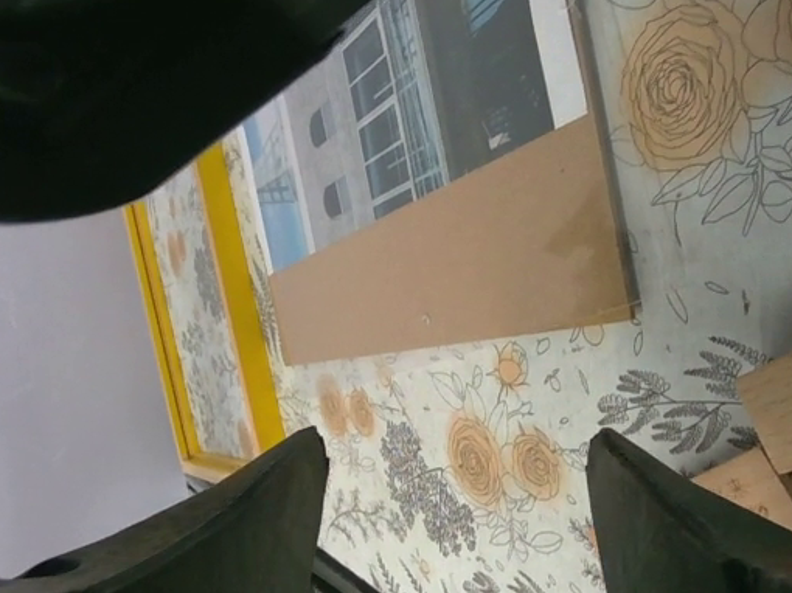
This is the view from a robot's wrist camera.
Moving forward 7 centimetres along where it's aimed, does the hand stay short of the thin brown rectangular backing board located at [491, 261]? yes
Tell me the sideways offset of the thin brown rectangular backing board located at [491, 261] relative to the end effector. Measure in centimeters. right 1.3
